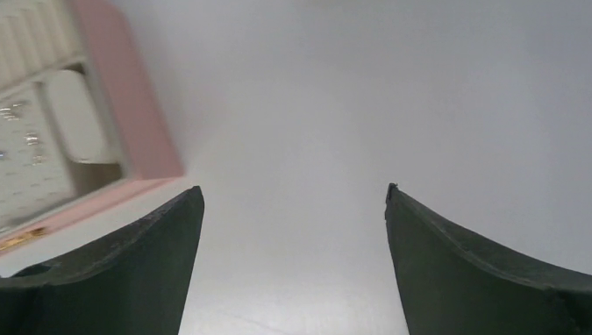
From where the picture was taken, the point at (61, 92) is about 27.1cm away.
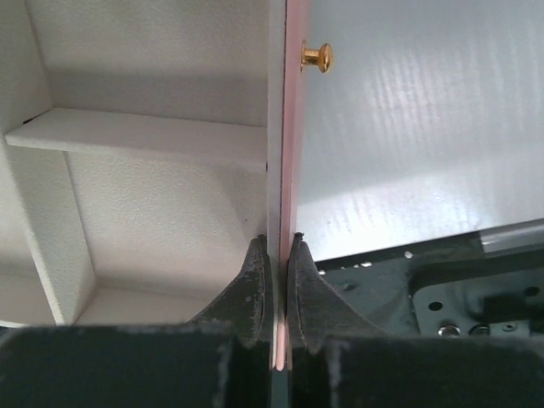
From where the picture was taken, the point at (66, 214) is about 14.7cm away.
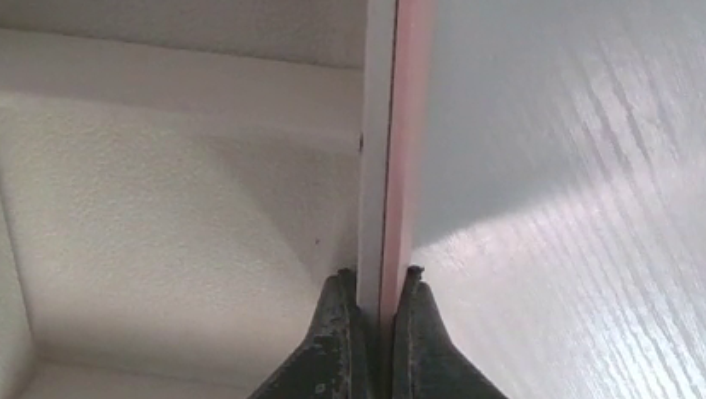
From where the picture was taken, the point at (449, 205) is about 15.5cm away.
